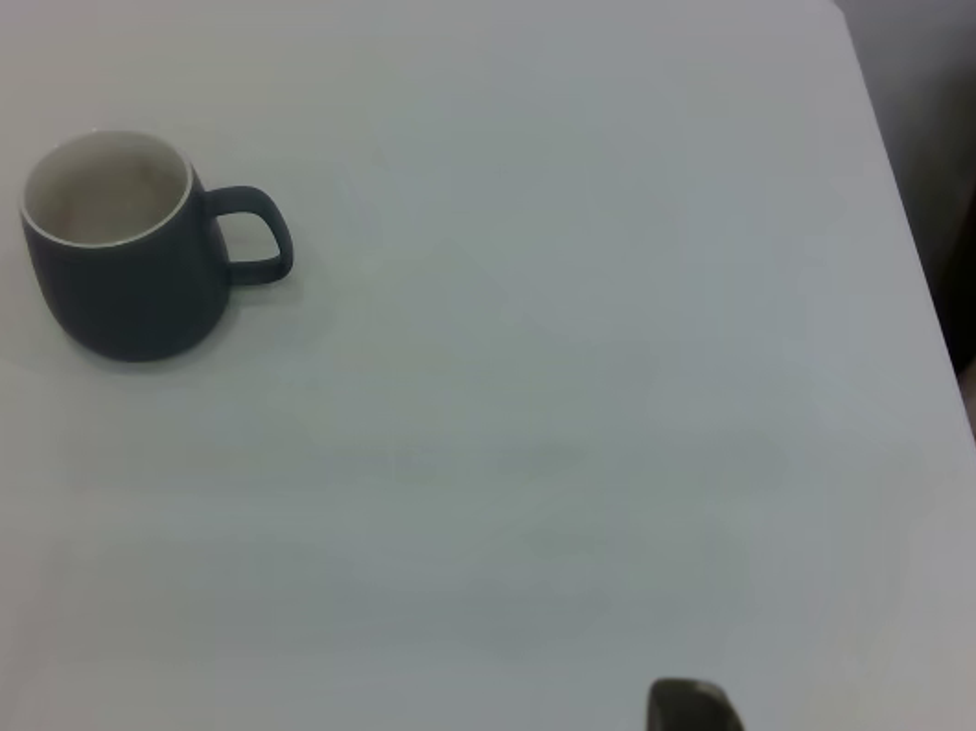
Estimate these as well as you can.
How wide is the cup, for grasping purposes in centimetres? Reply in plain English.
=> In reality, the cup is 10 cm wide.
